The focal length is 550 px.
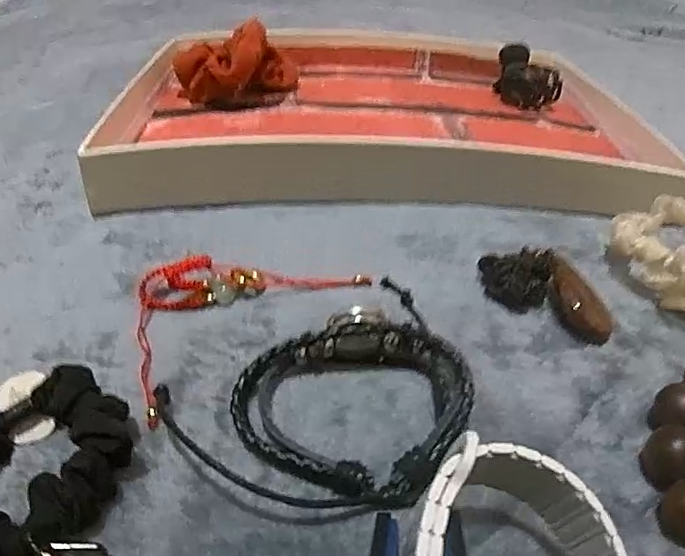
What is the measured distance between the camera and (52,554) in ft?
0.382

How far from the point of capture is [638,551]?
0.127m

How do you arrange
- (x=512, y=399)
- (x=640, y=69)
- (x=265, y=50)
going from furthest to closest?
(x=640, y=69), (x=265, y=50), (x=512, y=399)

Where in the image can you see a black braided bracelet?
[355,414]

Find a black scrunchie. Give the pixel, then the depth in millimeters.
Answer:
(33, 459), 147 millimeters

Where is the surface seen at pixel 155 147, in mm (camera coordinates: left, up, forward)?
(85, 61, 236)

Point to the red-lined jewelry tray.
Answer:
(386, 181)

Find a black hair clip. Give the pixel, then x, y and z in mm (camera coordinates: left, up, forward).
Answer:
(527, 76), at (-135, 161, 390)

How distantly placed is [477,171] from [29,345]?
0.685 feet

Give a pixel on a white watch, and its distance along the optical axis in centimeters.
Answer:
(538, 503), 13.1 centimeters

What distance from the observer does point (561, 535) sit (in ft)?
0.422

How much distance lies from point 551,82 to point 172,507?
1.307ft

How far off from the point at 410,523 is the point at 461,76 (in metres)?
0.410

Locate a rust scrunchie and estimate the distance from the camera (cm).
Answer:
(232, 65), 33.7 cm

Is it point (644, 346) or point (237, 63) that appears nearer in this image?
point (644, 346)

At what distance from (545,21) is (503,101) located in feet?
1.652

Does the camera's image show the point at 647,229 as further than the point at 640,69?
No

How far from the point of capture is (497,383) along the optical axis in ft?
0.578

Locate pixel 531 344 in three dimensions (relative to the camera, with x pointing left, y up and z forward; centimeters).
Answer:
(-6.9, -2.3, 19.2)

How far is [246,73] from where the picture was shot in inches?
13.50

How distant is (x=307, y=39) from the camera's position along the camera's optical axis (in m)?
0.432

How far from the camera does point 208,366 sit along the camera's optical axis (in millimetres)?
179

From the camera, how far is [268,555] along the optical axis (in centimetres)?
12.8
